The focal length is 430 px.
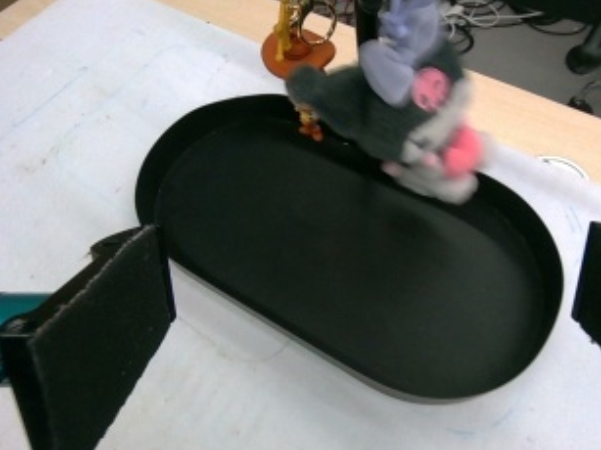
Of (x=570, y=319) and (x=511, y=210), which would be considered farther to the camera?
(x=511, y=210)

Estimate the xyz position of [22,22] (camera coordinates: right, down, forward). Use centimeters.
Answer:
(-33.0, -24.1, 52.2)

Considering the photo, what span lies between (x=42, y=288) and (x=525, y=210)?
0.341 meters

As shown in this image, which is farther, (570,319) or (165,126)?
(165,126)

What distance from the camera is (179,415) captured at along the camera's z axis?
261 mm

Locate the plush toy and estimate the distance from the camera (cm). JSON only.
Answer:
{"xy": [392, 106], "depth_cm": 20.3}

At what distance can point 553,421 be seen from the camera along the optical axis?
227 mm

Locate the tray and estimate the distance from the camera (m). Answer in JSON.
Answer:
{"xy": [304, 224], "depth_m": 0.311}

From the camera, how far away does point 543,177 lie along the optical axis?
0.992 ft

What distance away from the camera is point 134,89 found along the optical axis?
1.359 ft

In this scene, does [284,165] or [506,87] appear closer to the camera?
[284,165]

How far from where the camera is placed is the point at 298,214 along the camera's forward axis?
316 mm

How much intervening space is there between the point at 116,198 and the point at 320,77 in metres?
0.213

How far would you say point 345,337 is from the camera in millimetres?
266

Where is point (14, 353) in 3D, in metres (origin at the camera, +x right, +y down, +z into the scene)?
(-0.036, 0.016, 0.055)

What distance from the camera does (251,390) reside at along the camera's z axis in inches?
10.30

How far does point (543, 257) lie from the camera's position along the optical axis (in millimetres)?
258

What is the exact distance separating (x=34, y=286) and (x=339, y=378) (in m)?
0.232

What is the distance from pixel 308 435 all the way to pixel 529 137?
11.31 inches
